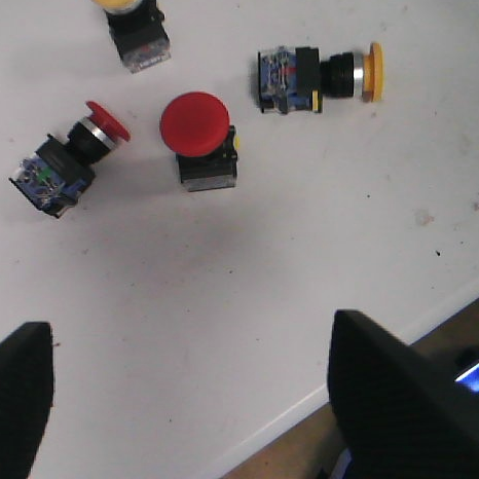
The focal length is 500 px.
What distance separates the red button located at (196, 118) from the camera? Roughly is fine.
27 centimetres.
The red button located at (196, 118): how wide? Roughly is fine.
The red button located at (196, 118): about 4 centimetres.
